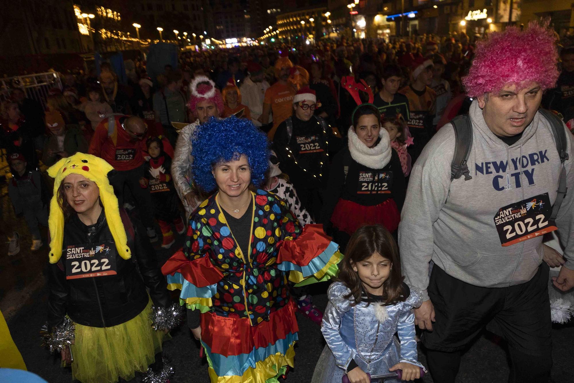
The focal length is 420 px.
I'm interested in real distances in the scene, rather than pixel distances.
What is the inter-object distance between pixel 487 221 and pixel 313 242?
1051mm

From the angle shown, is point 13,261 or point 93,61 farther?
point 93,61

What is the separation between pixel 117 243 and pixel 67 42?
163ft

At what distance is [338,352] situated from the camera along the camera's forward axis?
2.57 metres

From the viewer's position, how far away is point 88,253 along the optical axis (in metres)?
2.97

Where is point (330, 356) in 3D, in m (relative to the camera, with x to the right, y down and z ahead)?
(0.29, 1.11, 2.81)

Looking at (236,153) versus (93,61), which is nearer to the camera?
(236,153)

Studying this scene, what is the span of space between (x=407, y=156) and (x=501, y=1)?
31631 mm

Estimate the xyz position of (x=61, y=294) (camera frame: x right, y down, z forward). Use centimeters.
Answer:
(-162, 74, 300)

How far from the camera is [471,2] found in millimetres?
33438

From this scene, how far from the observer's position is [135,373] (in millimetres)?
3596

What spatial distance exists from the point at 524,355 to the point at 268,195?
1903 mm

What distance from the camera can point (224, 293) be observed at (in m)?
2.77

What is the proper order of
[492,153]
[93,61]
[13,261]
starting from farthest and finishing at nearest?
[93,61], [13,261], [492,153]

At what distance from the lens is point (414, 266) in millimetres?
2541

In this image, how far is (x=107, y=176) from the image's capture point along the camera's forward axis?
120 inches

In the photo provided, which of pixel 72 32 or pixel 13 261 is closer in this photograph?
pixel 13 261

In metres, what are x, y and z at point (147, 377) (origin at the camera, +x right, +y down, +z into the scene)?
(-1.12, 1.48, 3.34)

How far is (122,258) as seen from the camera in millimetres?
3045

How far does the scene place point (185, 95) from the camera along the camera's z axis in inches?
391

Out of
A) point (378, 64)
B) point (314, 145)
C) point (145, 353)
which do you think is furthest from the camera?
point (378, 64)

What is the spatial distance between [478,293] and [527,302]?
1.05 ft

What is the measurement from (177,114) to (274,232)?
274 inches
